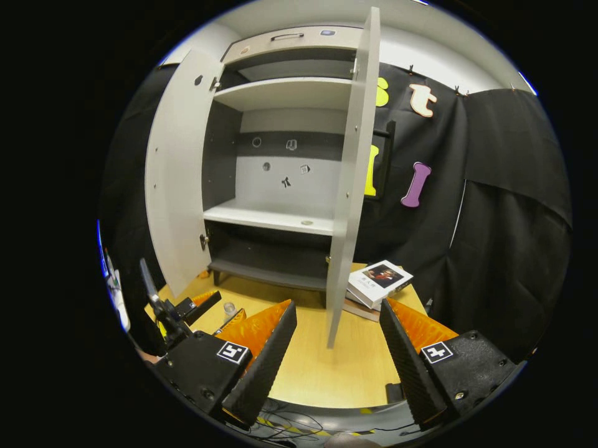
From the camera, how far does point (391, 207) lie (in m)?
0.942

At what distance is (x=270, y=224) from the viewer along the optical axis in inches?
19.09

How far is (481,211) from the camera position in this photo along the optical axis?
652 mm

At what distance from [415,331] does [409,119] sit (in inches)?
44.27

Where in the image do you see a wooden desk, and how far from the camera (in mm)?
[315, 366], 334 mm

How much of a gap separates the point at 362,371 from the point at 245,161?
87.3 centimetres

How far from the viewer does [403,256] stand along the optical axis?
1034mm

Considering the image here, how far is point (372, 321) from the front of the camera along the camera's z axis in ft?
1.622

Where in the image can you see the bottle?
[229, 308]

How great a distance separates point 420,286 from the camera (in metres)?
1.065

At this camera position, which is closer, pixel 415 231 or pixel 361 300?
pixel 361 300

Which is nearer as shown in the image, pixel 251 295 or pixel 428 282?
pixel 251 295

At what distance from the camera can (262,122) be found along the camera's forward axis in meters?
0.618

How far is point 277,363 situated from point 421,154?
3.698 ft

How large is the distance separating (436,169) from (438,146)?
0.172 metres

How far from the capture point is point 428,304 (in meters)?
1.022

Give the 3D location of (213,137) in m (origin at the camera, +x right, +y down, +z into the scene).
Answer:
(-0.307, -0.336, 0.512)

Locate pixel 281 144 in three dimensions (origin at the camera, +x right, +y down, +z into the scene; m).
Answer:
(-0.079, -0.335, 0.640)

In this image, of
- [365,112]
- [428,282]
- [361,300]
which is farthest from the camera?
[428,282]
